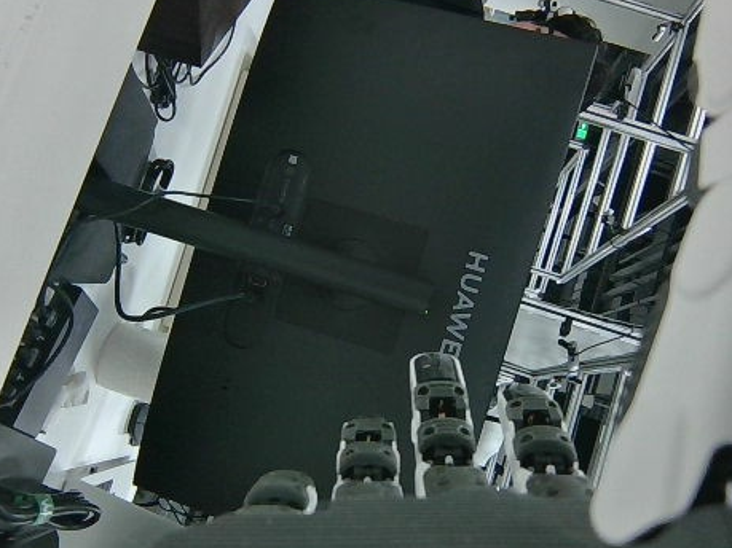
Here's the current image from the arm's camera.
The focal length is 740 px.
Question: Are the camera and point (241, 180) separated by more than 40 inches? Write 1 for yes and 0 for no.
Answer: 0

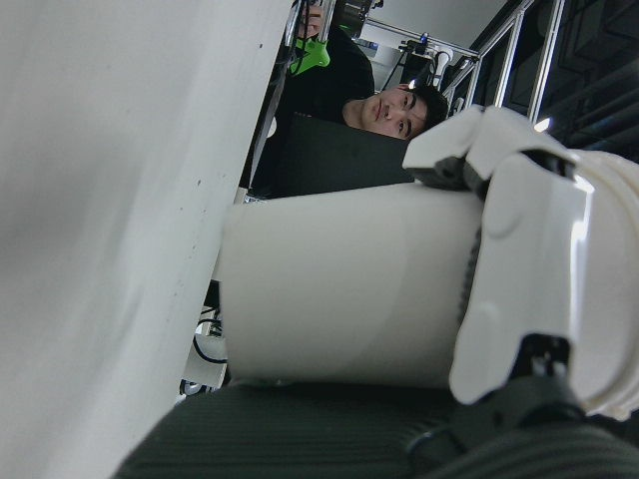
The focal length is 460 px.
Question: Are the camera and point (73, 213) separated by more than 3 inches? Write 1 for yes and 0 for no.
Answer: 1

